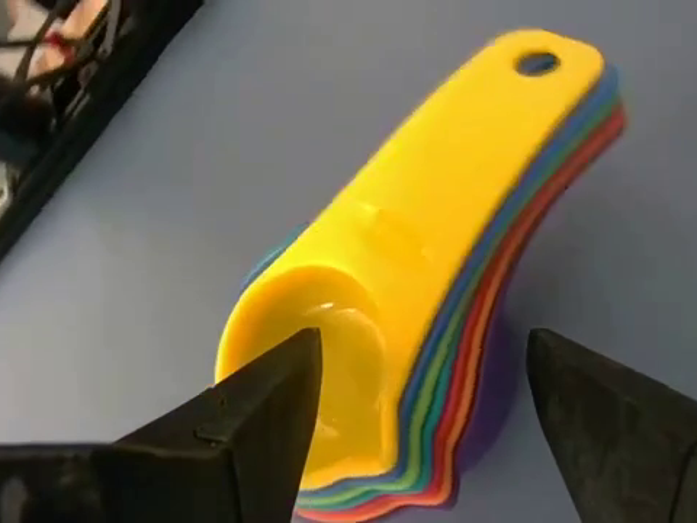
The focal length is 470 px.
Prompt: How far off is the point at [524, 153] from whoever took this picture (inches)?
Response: Estimated at 4.0 inches.

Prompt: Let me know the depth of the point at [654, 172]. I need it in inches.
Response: That's 5.7 inches.

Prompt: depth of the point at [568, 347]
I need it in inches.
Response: The depth is 3.5 inches.

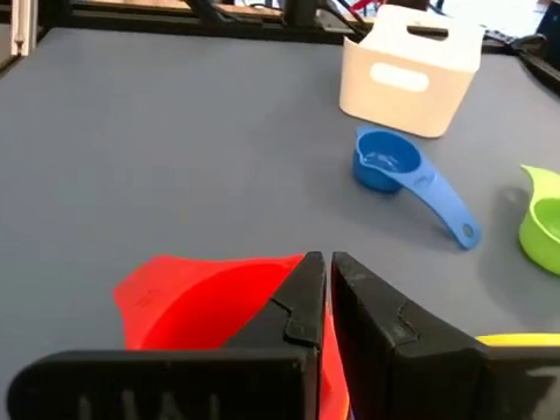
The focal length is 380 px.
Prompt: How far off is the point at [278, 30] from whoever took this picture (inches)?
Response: Estimated at 23.1 inches.

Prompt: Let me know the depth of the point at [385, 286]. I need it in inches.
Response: That's 3.2 inches.

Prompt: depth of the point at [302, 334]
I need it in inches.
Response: The depth is 2.5 inches.

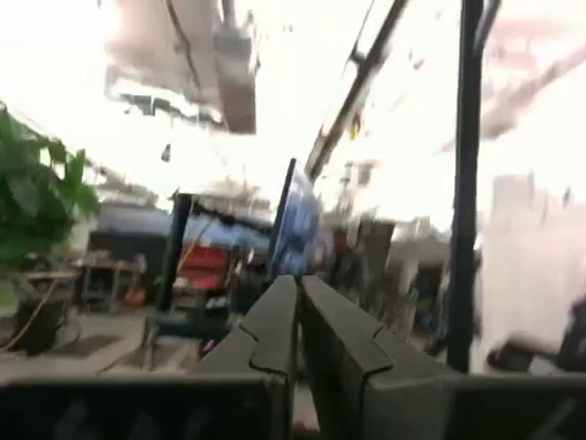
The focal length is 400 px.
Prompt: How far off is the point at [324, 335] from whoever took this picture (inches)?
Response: Estimated at 3.1 inches.

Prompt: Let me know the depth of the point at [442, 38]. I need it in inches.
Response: That's 124.8 inches.

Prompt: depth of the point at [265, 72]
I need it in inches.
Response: The depth is 139.0 inches.

